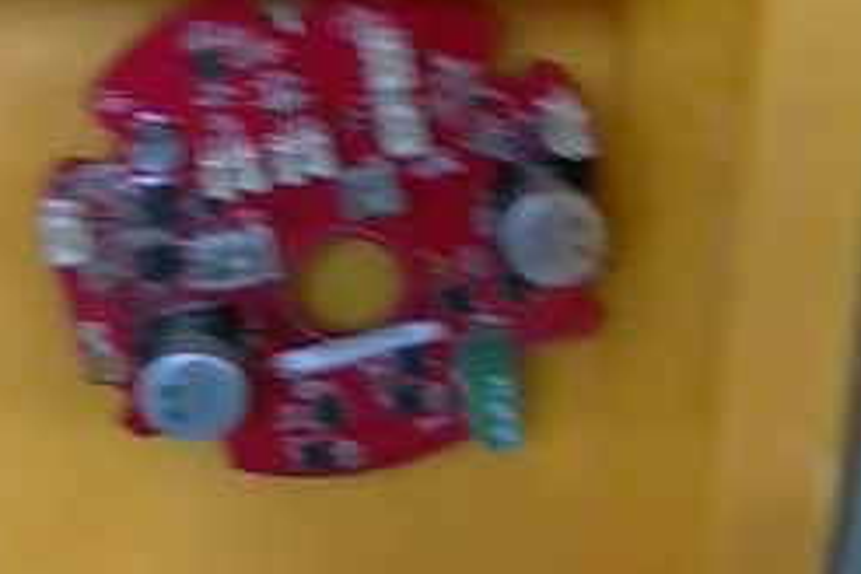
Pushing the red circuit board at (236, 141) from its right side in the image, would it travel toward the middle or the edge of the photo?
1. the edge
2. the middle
1. the edge
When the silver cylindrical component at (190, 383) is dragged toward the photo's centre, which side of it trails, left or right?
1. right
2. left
2. left
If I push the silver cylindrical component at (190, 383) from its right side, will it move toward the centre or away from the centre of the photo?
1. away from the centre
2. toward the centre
1. away from the centre
